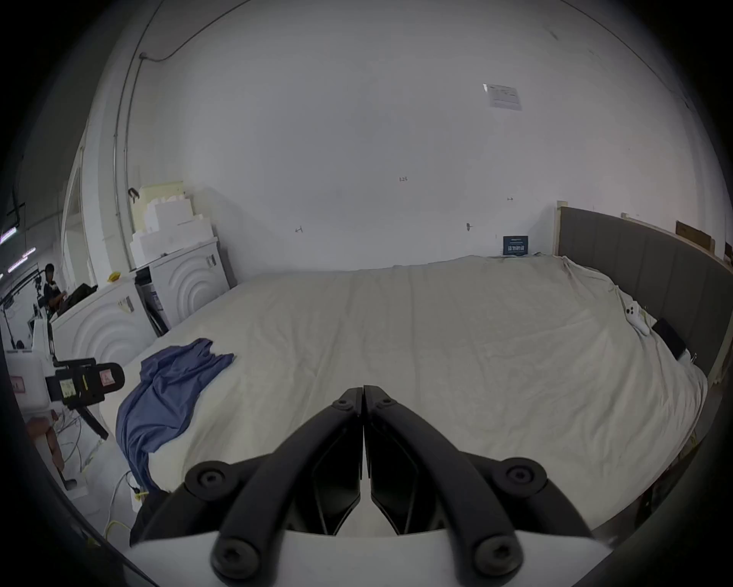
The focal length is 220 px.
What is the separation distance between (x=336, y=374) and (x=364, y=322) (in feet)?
0.70

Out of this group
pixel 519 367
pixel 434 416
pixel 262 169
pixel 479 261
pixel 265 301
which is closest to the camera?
pixel 434 416

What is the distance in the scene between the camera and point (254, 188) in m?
1.16

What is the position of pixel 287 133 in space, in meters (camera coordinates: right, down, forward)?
(-0.463, -0.939, 0.994)

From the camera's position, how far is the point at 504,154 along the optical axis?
34.78 inches

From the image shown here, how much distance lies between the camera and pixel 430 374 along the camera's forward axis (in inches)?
16.61

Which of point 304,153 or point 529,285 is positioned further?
point 304,153

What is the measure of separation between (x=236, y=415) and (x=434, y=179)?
1258 mm

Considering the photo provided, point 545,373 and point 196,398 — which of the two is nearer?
point 545,373

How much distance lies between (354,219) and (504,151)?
0.96 meters

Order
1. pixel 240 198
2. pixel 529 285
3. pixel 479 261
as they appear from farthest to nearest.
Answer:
pixel 240 198 > pixel 479 261 > pixel 529 285

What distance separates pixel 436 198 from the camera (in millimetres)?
1059

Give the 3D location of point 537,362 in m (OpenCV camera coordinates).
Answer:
(0.384, 0.153, 0.374)

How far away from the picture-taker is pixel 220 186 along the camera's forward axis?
117.5cm

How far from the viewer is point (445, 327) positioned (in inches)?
22.17

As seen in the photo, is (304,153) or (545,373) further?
(304,153)

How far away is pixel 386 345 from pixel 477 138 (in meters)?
1.17

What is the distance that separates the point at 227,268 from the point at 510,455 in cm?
181.7

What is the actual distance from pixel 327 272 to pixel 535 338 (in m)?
1.03

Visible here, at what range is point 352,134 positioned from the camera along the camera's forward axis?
0.97m

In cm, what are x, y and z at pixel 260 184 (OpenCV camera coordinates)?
(-66.0, -68.1, 114.5)

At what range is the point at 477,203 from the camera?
1.03 meters

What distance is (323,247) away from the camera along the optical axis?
49.55 inches
